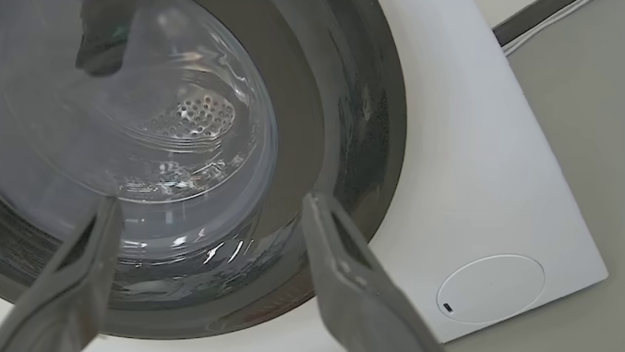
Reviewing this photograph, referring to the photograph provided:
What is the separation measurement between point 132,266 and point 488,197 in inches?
14.44

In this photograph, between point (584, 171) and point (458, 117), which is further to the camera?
point (584, 171)

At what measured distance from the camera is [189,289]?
1.542ft

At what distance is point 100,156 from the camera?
1.413 feet

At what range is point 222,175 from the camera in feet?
1.466

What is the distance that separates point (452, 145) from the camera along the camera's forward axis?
433 mm

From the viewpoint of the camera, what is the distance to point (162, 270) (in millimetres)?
470

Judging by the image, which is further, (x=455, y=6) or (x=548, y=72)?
(x=548, y=72)

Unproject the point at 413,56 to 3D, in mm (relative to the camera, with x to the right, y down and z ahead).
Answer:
(76, -94, 378)

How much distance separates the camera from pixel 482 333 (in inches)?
24.33

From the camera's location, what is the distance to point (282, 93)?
36.4cm

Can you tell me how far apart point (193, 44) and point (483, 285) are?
0.405 m

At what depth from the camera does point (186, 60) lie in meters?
0.379

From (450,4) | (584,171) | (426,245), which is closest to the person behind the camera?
(450,4)

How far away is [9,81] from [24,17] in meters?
0.071

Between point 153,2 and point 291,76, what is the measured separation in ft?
0.405

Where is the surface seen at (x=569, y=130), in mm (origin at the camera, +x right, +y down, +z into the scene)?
(384, -71, 787)

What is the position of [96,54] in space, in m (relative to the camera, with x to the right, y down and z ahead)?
(-0.187, -0.107, 0.363)

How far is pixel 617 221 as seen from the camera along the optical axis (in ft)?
2.095

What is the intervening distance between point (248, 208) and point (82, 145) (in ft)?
0.593

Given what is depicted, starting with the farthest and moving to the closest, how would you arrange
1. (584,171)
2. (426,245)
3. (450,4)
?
(584,171) → (426,245) → (450,4)

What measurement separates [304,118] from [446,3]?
132 mm
